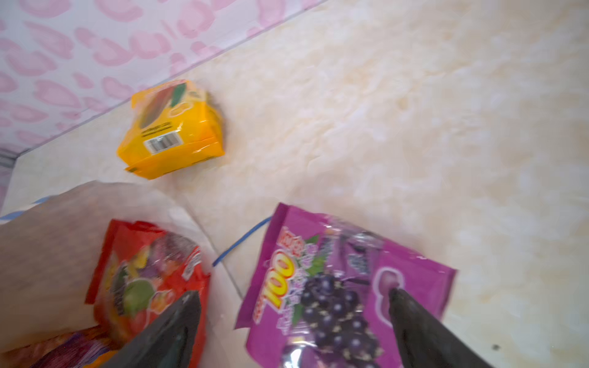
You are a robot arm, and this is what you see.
Starting your eye at the glossy purple grape-print pouch near (313, 312) in the image and moving it to the red pouch near (148, 269), does your gaze move left or right? Answer: left
If you crop this photo a little at a time from the bottom edge, which of the yellow packet near (175, 136) or the glossy purple grape-print pouch near (313, 312) gets cut off first? Answer: the glossy purple grape-print pouch
Would moving the glossy purple grape-print pouch near (313, 312) leftward in the camera view bring it horizontally closer to the red pouch near (148, 269)? Answer: yes
In a coordinate system for this image where y increases upward, would the yellow packet near (175, 136) get a lower y value than the red pouch near (148, 269)? Answer: no
Moving straight from the camera at a steady speed, which of the glossy purple grape-print pouch near (313, 312) or the yellow packet near (175, 136) would be reached sooner? Answer: the glossy purple grape-print pouch
